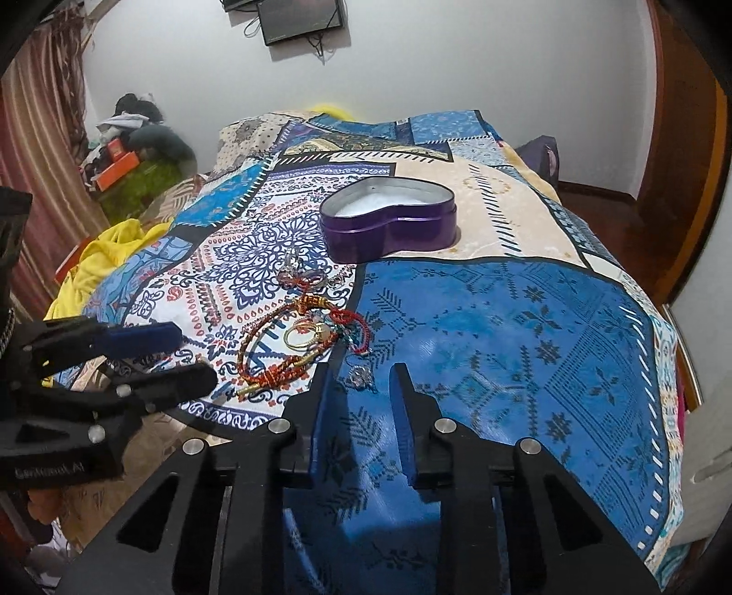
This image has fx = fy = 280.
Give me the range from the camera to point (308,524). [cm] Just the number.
8.2
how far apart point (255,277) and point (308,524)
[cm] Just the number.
16.7
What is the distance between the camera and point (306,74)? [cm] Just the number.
106.7
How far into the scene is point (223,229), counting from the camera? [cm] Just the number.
26.7
